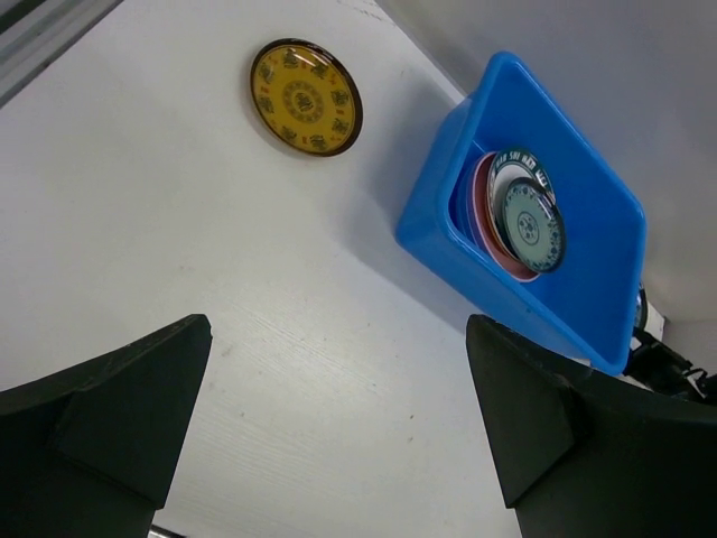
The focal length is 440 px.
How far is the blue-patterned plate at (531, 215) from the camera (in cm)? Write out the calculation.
True size: about 14.6 cm
Opposite edges: (521, 178), (546, 272)
Apparent size = sqrt((546 - 521)^2 + (272 - 178)^2) = 97 px
Depth = focal length * true size / apparent size = 440 * 14.6 / 97 = 66.2 cm
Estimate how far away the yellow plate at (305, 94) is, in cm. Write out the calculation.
True size: about 14.9 cm
Opposite edges: (259, 51), (352, 144)
Apparent size = sqrt((352 - 259)^2 + (144 - 51)^2) = 132 px
Depth = focal length * true size / apparent size = 440 * 14.9 / 132 = 49.7 cm
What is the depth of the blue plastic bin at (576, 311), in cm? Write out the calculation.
True size: about 38.5 cm
Opposite edges: (437, 134), (636, 295)
Apparent size = sqrt((636 - 437)^2 + (295 - 134)^2) = 256 px
Depth = focal length * true size / apparent size = 440 * 38.5 / 256 = 66.2 cm
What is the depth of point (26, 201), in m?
0.37
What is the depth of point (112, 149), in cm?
41.3
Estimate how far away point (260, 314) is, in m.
0.47
